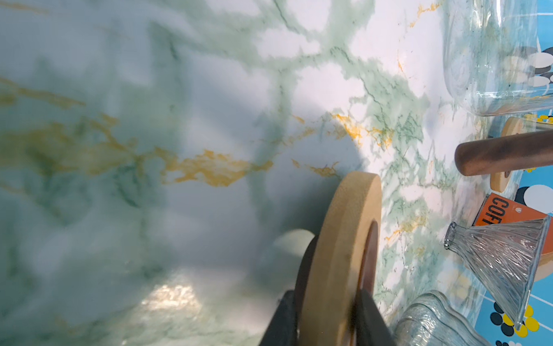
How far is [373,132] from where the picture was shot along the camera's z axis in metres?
0.152

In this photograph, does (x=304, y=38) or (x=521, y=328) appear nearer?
(x=304, y=38)

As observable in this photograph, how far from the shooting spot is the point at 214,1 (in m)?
0.082

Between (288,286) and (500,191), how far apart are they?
35.4cm

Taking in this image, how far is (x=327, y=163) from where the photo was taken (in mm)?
133

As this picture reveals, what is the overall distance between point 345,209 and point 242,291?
0.182 feet

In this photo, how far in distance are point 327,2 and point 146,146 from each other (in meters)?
0.084

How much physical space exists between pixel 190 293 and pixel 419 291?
0.265 metres

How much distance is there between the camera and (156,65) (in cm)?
7.9

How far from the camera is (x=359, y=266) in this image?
0.095 m

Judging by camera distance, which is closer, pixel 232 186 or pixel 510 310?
pixel 232 186

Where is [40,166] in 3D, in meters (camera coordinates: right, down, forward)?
(-0.051, -0.002, 0.072)

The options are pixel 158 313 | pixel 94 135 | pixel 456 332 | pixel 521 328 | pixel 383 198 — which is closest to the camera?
pixel 94 135

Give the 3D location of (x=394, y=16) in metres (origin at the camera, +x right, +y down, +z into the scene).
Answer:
(0.064, -0.080, 0.135)

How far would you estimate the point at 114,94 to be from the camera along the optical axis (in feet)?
0.247

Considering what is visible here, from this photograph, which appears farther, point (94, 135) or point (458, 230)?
point (458, 230)

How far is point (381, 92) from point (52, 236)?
0.467ft

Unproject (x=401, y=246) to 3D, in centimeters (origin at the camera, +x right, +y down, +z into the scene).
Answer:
(10.5, 5.6, 22.0)

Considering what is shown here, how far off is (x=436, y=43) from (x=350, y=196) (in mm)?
144

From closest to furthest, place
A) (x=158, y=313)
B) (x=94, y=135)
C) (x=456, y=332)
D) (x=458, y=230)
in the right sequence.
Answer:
(x=94, y=135)
(x=158, y=313)
(x=456, y=332)
(x=458, y=230)

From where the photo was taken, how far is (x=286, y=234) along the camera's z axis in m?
0.129

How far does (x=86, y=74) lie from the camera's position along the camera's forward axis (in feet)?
0.233

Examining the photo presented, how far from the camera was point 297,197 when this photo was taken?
0.127 meters
